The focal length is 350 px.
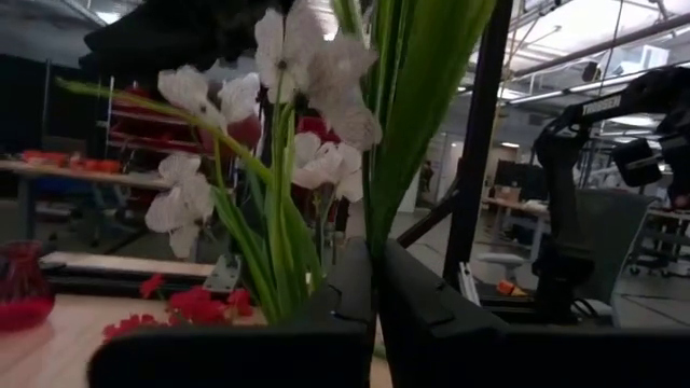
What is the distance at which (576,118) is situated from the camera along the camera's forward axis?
2.197 ft

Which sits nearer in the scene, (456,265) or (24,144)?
(456,265)

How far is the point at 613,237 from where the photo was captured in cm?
130.9

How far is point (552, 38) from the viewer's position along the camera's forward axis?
13.094ft

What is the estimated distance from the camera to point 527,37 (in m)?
4.161

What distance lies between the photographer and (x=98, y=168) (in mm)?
2638

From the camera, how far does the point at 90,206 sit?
3.669m

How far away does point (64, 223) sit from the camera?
3735 mm

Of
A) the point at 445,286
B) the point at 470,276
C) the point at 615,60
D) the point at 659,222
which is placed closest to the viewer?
the point at 445,286

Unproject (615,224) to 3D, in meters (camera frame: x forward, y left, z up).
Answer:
(1.321, -1.024, -0.105)

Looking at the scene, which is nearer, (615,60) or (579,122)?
(579,122)

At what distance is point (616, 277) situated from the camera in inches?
49.30

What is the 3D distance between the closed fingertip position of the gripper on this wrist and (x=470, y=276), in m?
0.592

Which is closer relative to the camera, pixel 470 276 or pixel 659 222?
pixel 470 276

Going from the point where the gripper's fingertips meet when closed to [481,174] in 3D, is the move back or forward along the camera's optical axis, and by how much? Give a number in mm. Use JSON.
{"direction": "forward", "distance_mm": 518}

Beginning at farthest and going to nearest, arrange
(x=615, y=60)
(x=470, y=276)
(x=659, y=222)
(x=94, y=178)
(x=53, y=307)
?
(x=659, y=222) > (x=615, y=60) > (x=94, y=178) > (x=470, y=276) > (x=53, y=307)

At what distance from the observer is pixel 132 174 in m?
2.752

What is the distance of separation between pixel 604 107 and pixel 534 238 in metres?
4.888

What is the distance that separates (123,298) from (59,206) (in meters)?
4.414

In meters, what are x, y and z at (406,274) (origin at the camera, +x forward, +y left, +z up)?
(0.080, -0.014, -0.018)

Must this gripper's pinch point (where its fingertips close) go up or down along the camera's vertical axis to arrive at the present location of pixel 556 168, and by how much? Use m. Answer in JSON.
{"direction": "up", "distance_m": 0.076}

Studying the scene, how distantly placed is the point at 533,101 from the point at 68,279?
5.471m

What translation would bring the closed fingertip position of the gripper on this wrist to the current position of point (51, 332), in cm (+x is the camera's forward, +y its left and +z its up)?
(32.9, 38.6, -15.3)

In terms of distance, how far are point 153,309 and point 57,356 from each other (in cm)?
14.1

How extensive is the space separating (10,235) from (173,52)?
3.999 metres

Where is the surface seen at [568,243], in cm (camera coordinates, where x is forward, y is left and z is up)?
(68.1, -43.6, -9.0)

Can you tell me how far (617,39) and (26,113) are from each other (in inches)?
239.15
